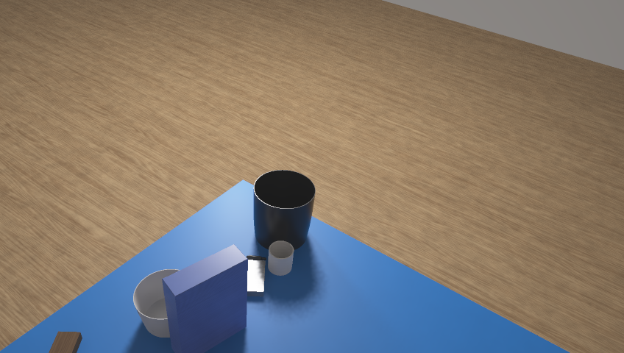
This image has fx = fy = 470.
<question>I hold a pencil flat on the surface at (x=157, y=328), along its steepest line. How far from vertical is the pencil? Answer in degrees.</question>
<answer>9</answer>
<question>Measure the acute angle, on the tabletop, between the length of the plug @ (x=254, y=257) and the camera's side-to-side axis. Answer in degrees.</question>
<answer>3</answer>
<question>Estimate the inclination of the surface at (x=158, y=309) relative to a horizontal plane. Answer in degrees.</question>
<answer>0</answer>
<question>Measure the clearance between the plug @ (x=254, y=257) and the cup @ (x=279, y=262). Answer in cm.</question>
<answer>0.7</answer>
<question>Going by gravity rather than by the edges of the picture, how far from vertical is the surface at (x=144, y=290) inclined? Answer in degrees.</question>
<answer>9</answer>
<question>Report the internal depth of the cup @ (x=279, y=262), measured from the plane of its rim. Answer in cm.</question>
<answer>4.5</answer>
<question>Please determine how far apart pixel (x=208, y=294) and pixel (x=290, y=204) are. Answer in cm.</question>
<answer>39.3</answer>
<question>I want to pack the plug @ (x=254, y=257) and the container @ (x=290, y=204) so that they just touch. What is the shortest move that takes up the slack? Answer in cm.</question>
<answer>2.7</answer>
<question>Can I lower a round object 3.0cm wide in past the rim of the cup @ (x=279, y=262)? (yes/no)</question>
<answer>yes</answer>
